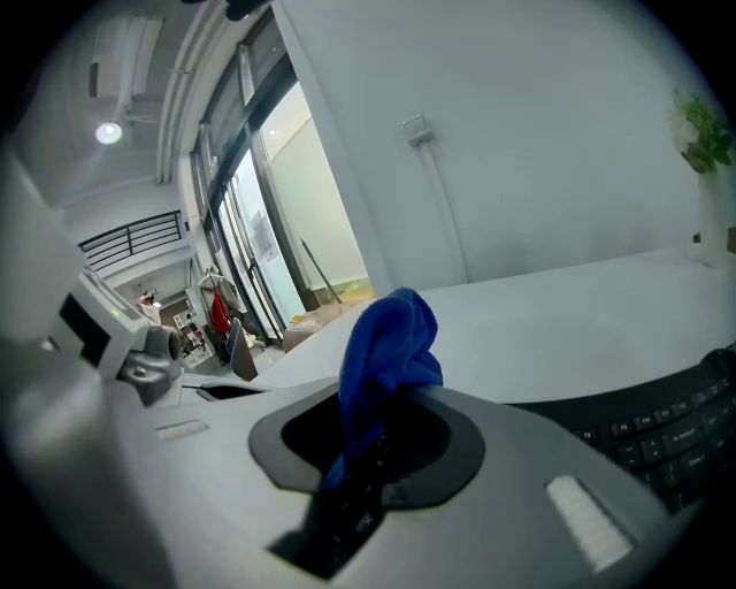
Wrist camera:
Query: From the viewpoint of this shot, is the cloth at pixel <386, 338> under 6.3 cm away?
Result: nope
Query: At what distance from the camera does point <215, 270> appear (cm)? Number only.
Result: 236.9
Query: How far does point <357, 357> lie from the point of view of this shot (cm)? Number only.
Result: 7.6
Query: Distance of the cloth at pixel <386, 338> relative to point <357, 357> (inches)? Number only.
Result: 0.6
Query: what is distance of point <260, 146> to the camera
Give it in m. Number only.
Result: 1.213
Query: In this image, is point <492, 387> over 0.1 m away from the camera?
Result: yep
